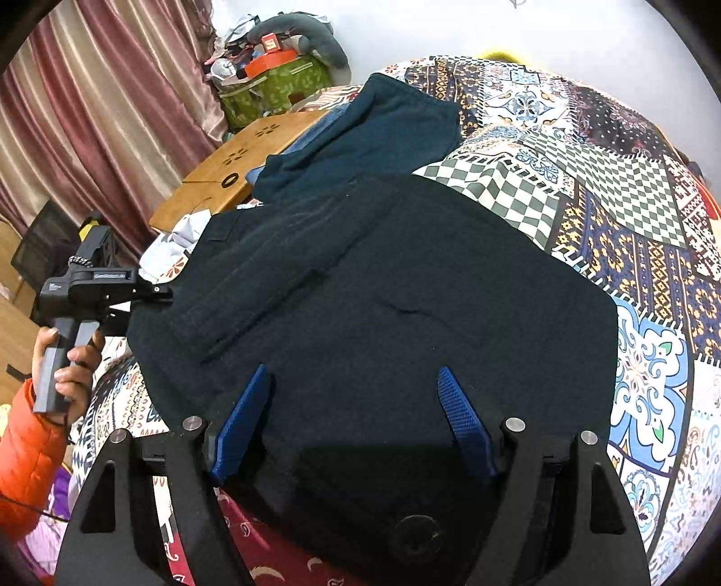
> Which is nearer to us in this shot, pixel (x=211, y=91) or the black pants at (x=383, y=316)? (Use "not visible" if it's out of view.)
black pants at (x=383, y=316)
